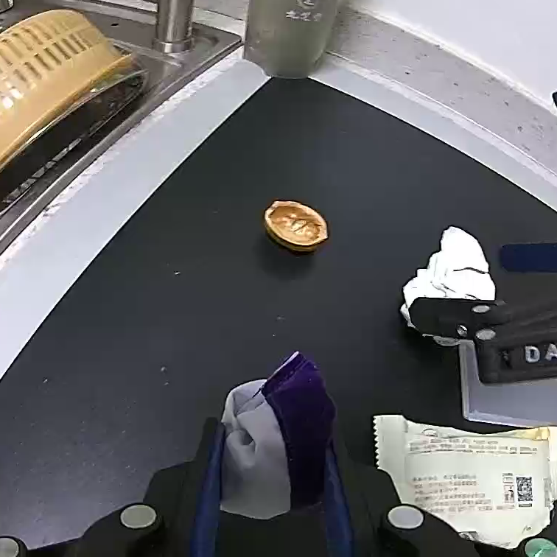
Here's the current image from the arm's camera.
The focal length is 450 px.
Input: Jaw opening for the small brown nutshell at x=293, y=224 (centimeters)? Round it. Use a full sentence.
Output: The width across the small brown nutshell at x=293, y=224 works out to 4 cm.
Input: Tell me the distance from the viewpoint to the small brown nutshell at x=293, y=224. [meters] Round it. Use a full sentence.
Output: The depth of the small brown nutshell at x=293, y=224 is 0.26 m.
